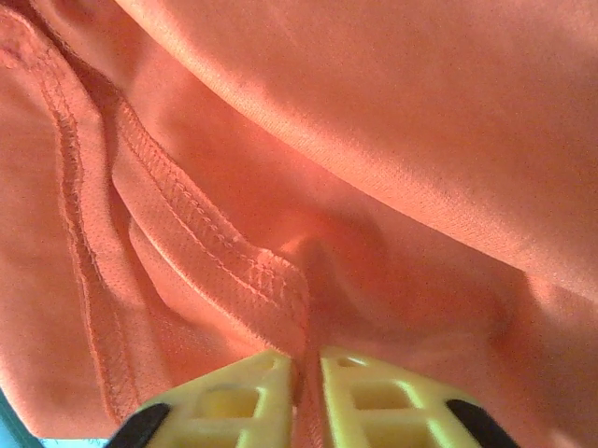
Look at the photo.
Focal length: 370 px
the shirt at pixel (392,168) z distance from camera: 3.1 inches
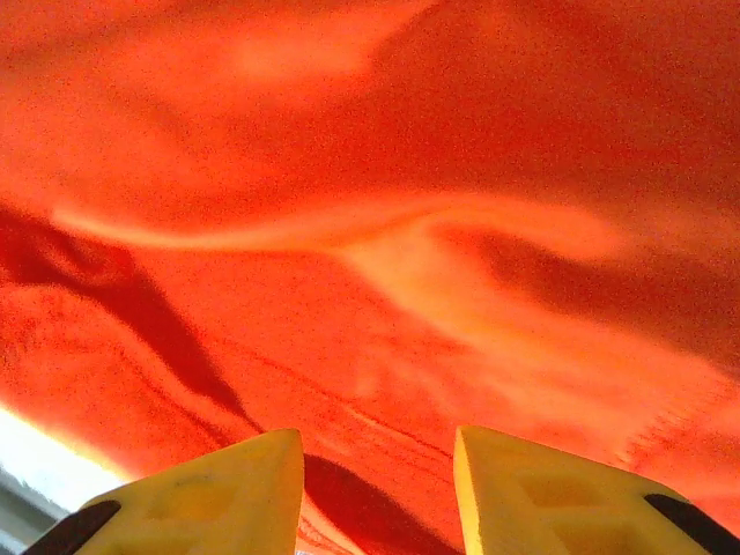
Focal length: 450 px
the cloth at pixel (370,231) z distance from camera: 6.5 inches
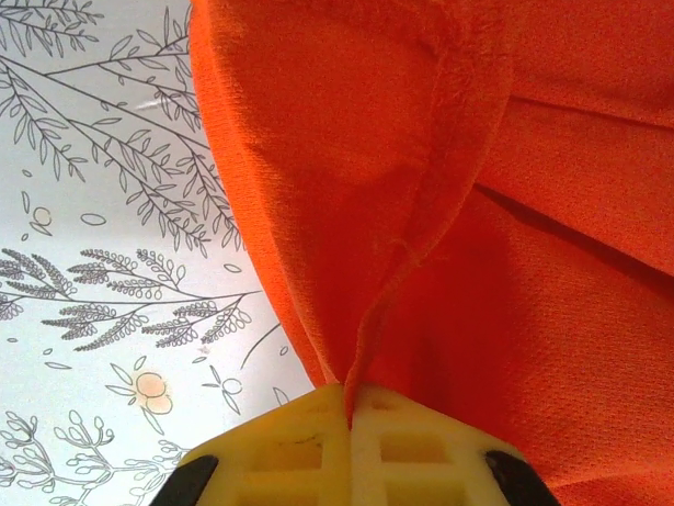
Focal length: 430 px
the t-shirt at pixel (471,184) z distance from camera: 4.7 inches
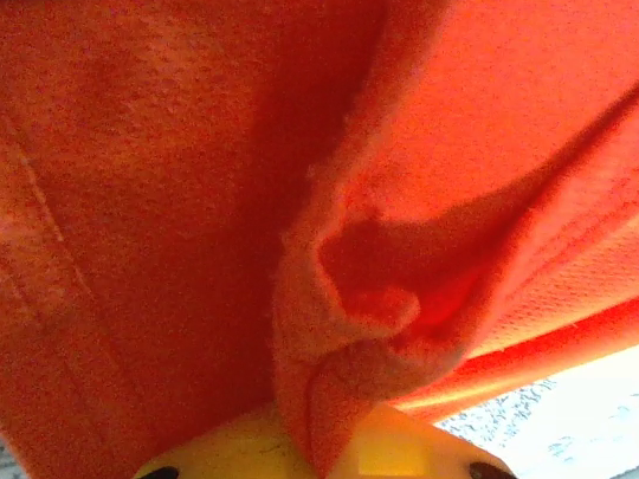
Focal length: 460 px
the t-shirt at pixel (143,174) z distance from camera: 2.4 inches
